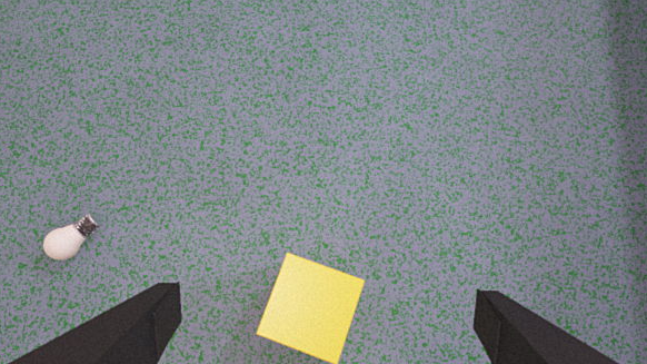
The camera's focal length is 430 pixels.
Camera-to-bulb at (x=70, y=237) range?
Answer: Roughly 32.6 cm
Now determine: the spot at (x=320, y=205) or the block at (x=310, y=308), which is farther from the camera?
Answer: The spot at (x=320, y=205)
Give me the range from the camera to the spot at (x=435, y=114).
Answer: Roughly 36.5 cm
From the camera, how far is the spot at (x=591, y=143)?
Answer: Roughly 35.3 cm
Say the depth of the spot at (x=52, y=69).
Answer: Roughly 39.0 cm
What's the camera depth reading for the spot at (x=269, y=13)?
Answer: Roughly 39.9 cm
